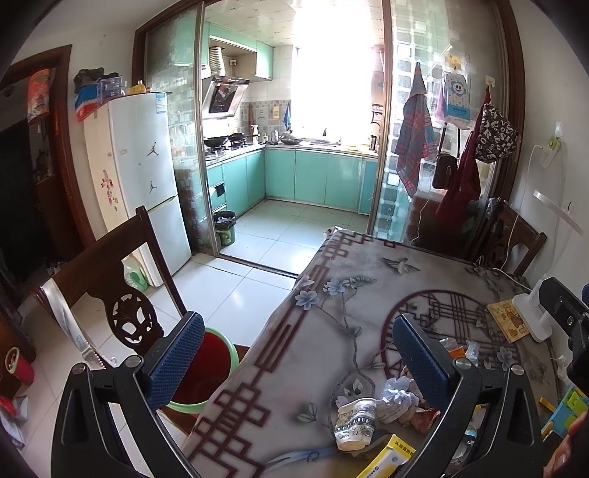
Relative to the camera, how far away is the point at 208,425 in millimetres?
278

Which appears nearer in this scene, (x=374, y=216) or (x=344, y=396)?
(x=344, y=396)

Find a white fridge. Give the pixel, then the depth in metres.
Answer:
(147, 176), 1.265 metres

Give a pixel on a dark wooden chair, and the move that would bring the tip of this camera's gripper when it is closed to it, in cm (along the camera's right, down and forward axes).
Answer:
[110, 294], offset (-48.9, 8.8, 31.6)

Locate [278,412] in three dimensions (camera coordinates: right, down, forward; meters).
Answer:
(-0.029, 0.281, 0.314)

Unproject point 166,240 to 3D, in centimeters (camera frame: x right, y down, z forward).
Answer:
(-101.2, -6.1, 158.0)

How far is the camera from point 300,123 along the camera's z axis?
9.417ft

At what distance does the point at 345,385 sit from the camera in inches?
14.06

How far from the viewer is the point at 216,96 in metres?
2.04

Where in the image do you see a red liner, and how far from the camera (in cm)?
(206, 371), 59.7 cm

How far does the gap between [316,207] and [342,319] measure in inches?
98.96

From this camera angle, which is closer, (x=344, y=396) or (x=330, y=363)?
(x=344, y=396)

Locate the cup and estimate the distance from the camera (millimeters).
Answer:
[355,423], 259 millimeters

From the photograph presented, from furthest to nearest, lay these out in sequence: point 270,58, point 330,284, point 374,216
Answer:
point 270,58 > point 374,216 > point 330,284

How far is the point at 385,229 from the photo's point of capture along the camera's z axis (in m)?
1.31

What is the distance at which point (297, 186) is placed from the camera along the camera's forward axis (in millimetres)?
2865

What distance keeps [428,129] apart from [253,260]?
5.338 feet

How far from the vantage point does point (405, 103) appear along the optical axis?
839mm

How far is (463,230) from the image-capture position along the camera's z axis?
41.90 inches

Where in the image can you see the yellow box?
[387,460]

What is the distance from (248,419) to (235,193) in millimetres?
2382

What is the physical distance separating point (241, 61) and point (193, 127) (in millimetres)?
1791

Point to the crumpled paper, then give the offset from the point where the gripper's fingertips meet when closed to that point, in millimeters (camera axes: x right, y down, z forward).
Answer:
(398, 399), offset (164, 206, 145)
